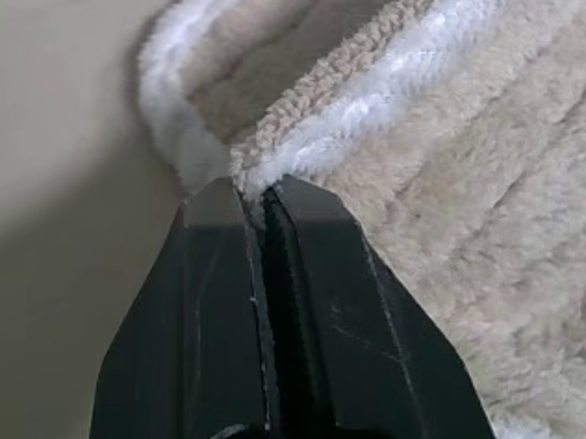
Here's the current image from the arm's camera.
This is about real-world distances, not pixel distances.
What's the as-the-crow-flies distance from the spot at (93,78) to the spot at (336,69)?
51 millimetres
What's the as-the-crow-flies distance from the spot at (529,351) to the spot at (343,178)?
36 millimetres
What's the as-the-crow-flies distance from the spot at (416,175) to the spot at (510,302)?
23 millimetres
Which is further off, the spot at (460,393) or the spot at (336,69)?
I'd go with the spot at (336,69).
